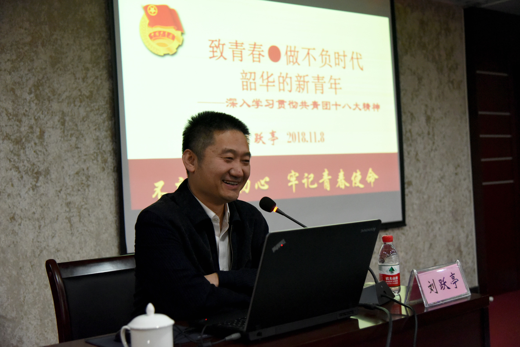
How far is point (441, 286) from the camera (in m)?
1.881
